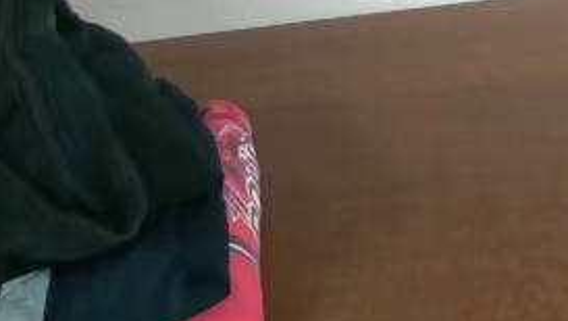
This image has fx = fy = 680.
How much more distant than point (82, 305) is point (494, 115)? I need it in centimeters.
Approx. 17.4 cm
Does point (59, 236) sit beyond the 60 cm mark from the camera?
No
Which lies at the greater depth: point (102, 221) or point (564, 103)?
Point (564, 103)
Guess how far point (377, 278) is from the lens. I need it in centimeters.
Approx. 33.6 cm
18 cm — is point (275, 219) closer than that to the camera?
No
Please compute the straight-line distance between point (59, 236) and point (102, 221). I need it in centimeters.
Approx. 1.8 cm
